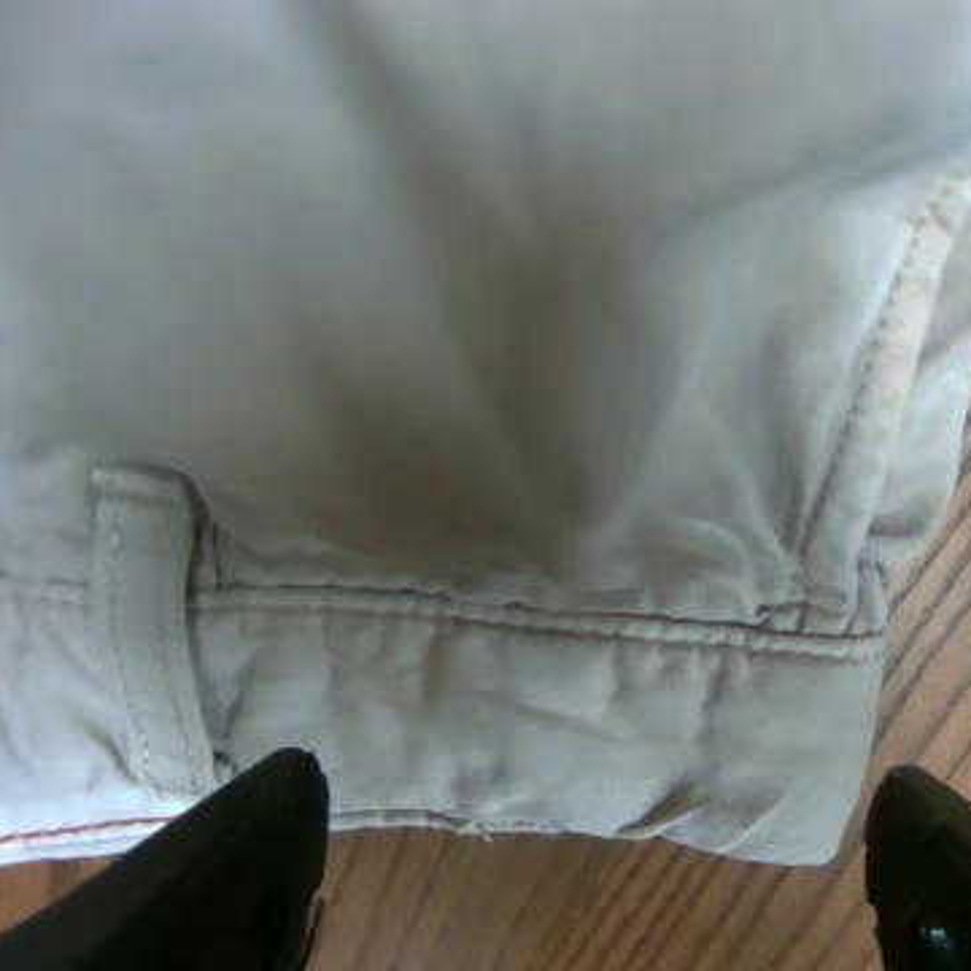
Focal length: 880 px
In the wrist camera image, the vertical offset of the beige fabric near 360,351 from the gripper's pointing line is 35 millimetres up.
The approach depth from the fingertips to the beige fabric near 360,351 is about 48 millimetres.
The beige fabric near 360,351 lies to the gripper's left.
